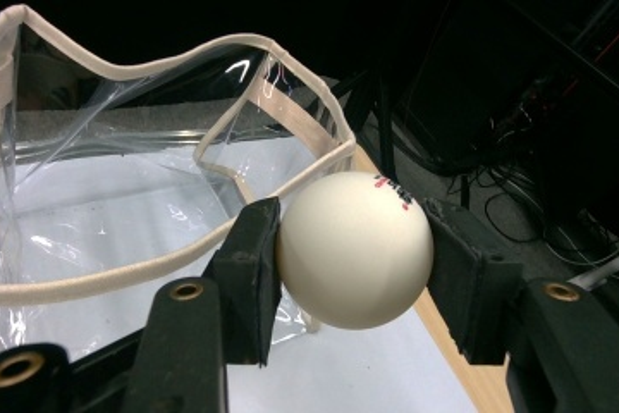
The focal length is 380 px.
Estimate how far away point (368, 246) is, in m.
0.083
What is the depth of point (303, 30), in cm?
137.4
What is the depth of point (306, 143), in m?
0.360
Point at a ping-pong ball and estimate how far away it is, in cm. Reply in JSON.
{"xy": [355, 236], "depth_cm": 8.4}
